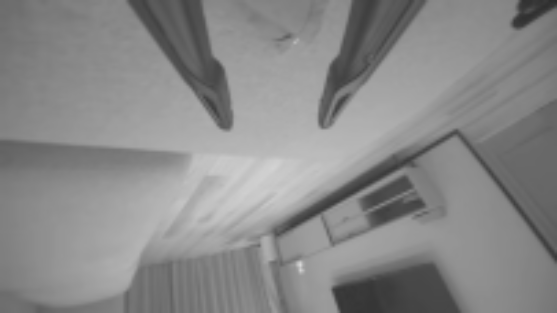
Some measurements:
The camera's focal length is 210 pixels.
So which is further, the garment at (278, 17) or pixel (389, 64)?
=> pixel (389, 64)
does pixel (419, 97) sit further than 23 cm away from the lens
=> yep
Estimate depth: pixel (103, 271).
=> 84.8 cm
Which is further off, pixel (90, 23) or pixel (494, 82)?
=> pixel (494, 82)
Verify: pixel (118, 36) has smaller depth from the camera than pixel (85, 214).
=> yep
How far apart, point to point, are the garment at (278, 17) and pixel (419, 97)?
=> 39.0 cm
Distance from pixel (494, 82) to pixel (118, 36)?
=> 195.8 cm
